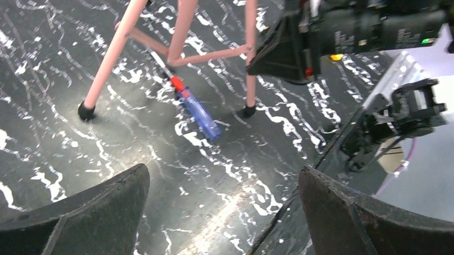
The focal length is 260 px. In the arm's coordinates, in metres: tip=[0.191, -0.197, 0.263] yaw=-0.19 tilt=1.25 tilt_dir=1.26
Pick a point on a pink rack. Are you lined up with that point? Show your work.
Pink rack: pixel (87, 104)
Where the gripper would land if it went straight down: (163, 206)
Offset right in the picture ≈ -0.115 m
Offset up in the picture ≈ 0.123 m
Picture right, in the arm's axes = (cos(yaw), sin(yaw)) = (cos(-0.19), sin(-0.19)) = (0.982, -0.189)
Picture up, in the arm's axes = (-sin(yaw), cos(yaw)) = (0.189, 0.982)
Move = offset right × picture right + offset up × picture up = -0.115 × (0.982, -0.189) + 0.123 × (0.189, 0.982) = (-0.090, 0.143) m
Goal = tip + move = (0.191, -0.197) + (-0.090, 0.143) = (0.101, -0.054) m
Length of the move = √((-0.090)² + 0.143²) = 0.169 m
Lined up (within 0.02 m)? 0.169 ≥ 0.02, so no
